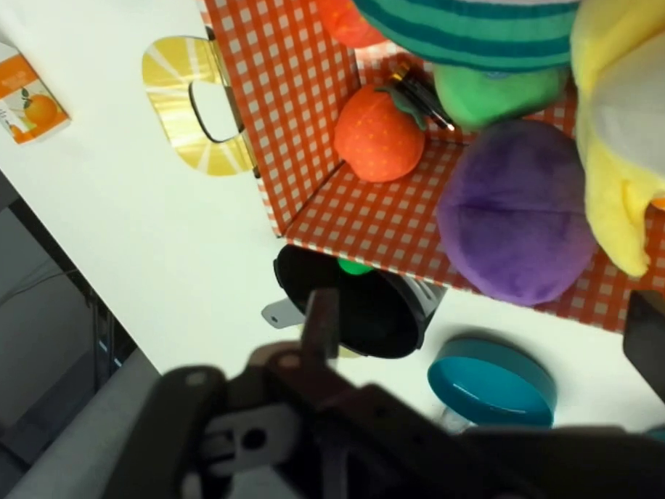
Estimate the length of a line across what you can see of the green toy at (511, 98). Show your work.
Physical size ≈ 5.3 cm
Endpoints: (438, 96), (556, 100)
Apparent size = √((556 - 438)² + (100 - 96)²) = 118 px
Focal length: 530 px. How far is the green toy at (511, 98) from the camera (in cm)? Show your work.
Depth = focal length · physical size / apparent size = 530 · 5.3 / 118 = 23.8 cm
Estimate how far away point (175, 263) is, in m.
0.651
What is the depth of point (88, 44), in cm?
44.9
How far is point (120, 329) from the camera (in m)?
3.468
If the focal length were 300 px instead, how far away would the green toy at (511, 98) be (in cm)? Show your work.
Depth = focal length · physical size / apparent size = 300 · 5.3 / 118 = 13.5 cm
